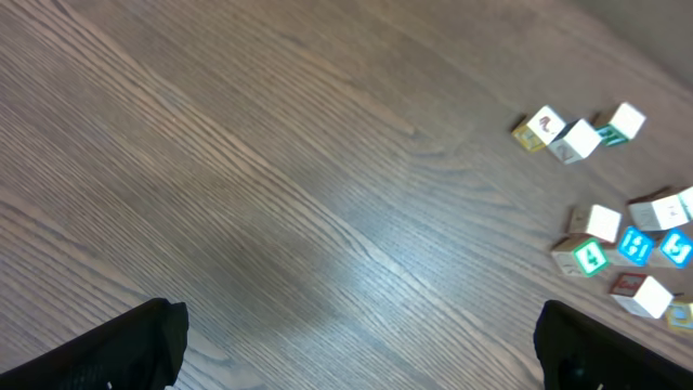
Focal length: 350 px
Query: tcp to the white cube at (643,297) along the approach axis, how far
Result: about 19.0 cm
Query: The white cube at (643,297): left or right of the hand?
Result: right
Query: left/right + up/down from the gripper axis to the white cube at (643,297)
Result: right 28.8 cm; down 16.5 cm
